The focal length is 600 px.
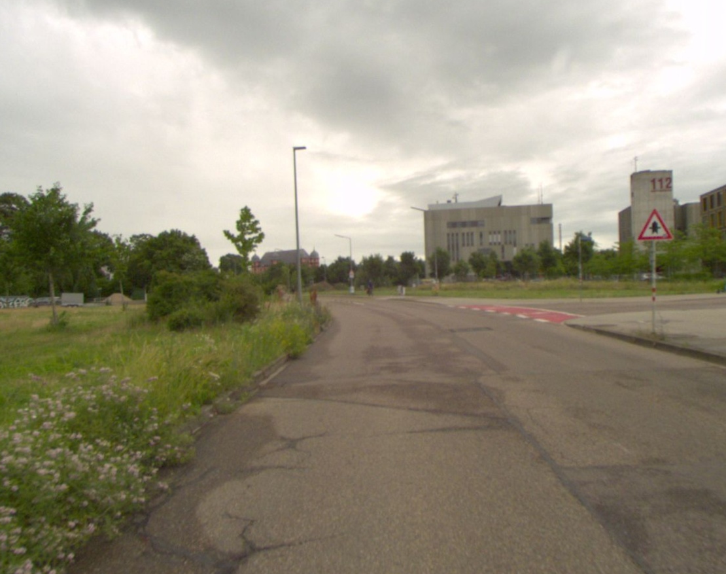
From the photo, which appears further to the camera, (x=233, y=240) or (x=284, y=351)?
(x=233, y=240)

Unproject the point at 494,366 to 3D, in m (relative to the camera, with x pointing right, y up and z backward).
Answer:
(2.70, -1.64, -12.08)

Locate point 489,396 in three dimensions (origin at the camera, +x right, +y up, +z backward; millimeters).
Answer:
(1903, -1652, -8810)

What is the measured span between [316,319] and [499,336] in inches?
255

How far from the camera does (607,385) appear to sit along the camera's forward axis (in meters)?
9.44

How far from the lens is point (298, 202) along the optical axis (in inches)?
1115

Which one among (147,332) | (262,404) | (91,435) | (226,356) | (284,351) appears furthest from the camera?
(147,332)

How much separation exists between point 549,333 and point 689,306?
16.2 m

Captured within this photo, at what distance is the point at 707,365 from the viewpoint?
10127 mm

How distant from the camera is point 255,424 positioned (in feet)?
24.6

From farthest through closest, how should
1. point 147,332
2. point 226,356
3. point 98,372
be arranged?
point 147,332 → point 98,372 → point 226,356

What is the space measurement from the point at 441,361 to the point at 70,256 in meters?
15.1

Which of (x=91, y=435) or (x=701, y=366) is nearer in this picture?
(x=91, y=435)

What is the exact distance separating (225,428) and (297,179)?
22005 millimetres

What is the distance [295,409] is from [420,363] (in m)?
5.31

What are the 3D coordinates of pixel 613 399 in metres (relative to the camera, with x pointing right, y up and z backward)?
(3.58, -1.60, -8.32)

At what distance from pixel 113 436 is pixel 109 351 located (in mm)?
11115

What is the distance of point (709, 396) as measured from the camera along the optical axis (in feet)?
27.5

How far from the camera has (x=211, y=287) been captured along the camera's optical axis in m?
24.5

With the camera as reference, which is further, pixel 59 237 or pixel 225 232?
pixel 225 232

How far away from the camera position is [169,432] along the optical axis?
592cm

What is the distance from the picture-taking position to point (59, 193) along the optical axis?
22.1 metres

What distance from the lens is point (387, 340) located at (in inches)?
695
